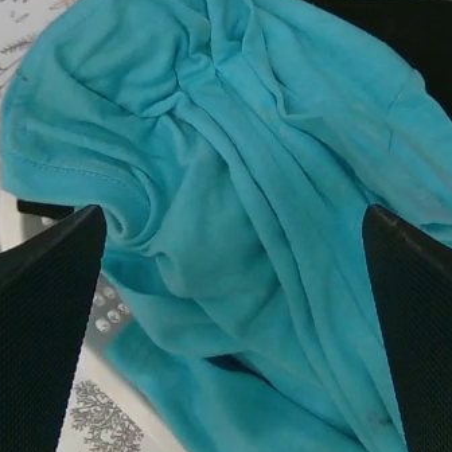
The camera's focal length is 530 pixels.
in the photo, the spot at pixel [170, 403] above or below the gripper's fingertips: below
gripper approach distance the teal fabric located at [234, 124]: 0.063m
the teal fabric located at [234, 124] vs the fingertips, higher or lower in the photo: higher
